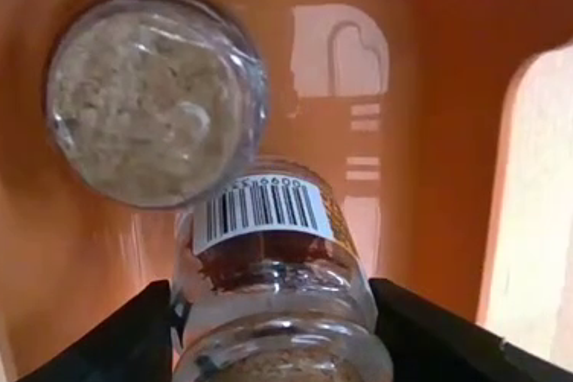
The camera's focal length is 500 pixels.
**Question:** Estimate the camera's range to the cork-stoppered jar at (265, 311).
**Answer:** Approx. 0.082 metres.

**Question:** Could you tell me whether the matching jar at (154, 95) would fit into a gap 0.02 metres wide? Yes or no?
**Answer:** No.

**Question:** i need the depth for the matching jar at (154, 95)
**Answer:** Approx. 0.079 metres.

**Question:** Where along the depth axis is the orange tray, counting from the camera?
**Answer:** Approx. 0.096 metres.

